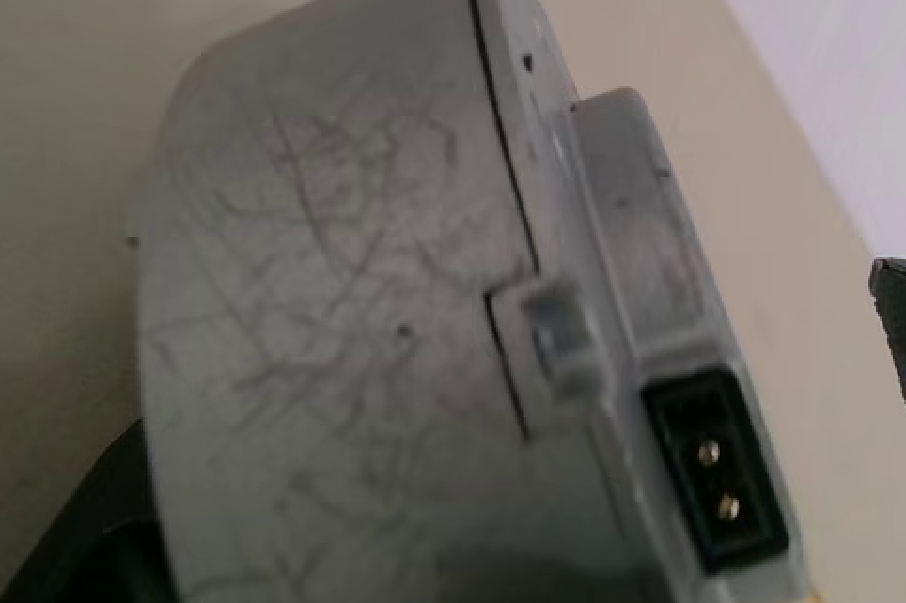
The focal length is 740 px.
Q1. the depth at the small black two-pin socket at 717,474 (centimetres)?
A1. roughly 6.2 cm

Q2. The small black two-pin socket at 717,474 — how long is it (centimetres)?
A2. roughly 1.6 cm

